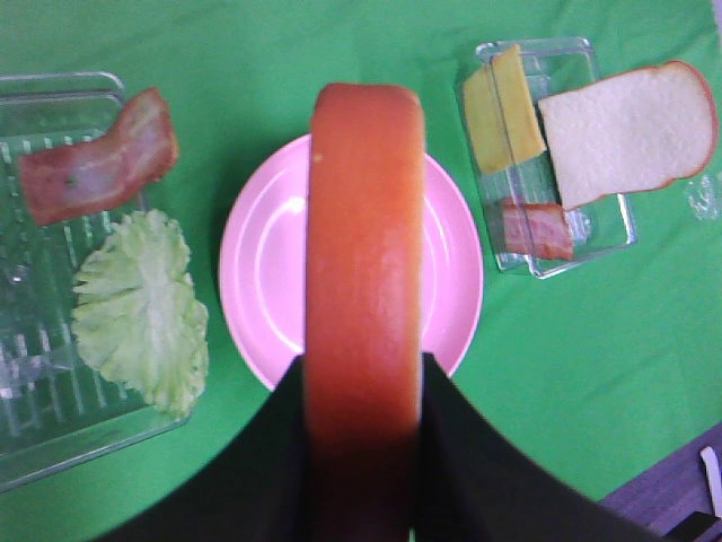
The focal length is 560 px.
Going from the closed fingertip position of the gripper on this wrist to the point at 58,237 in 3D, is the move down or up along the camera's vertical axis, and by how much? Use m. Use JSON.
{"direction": "up", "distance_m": 0.037}

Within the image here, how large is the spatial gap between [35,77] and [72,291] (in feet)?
0.39

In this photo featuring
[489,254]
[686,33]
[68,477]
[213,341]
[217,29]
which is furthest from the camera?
[686,33]

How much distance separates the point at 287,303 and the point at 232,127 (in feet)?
0.42

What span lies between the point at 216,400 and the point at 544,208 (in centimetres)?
27.3

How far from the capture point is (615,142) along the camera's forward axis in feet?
1.60

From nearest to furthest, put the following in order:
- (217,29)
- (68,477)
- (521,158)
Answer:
(68,477), (217,29), (521,158)

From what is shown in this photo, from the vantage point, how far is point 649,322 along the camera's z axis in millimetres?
588

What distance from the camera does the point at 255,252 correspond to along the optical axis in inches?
14.63

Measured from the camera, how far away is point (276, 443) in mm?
82

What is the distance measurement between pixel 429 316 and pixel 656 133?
0.25m

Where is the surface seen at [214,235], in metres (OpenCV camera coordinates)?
(-0.095, -0.007, 0.369)

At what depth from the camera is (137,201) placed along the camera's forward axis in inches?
12.26

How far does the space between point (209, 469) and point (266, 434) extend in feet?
0.04

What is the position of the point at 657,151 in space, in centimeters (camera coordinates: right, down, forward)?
(24.9, -7.9, 46.9)

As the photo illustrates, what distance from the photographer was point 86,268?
327 millimetres

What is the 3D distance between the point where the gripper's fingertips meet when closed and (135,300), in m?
0.24

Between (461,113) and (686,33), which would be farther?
(686,33)

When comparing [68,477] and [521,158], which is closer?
[68,477]

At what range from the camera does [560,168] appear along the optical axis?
0.52 meters

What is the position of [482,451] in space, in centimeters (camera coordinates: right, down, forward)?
(1.8, 2.9, 7.9)

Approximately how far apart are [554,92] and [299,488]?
1.760 feet

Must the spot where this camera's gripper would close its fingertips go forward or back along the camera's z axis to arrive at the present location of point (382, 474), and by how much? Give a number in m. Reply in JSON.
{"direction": "back", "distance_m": 0.034}

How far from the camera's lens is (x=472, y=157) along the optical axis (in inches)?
19.27

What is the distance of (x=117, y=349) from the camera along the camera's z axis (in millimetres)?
328

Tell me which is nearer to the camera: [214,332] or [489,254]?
[214,332]

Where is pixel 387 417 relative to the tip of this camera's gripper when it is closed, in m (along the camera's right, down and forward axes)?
(0.005, -0.005, -0.035)
